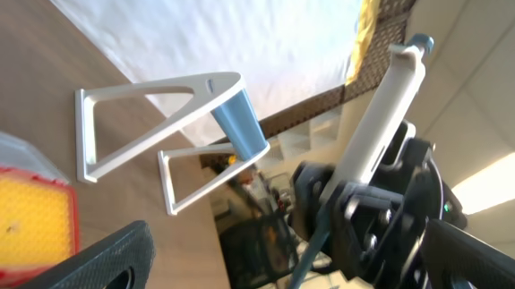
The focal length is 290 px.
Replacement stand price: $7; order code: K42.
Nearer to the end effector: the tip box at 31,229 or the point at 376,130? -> The point at 376,130.
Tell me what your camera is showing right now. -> A tilted, blurry view of a brown surface with a white and blue frame, a red and yellow container at the left edge, and a long white object beside dark equipment on the right.
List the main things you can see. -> White and blue frame, red and yellow container, long white object, black equipment, brown surface
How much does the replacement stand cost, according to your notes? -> $7
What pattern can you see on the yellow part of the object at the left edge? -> It has a regular grid-like pattern of small dots or holes.
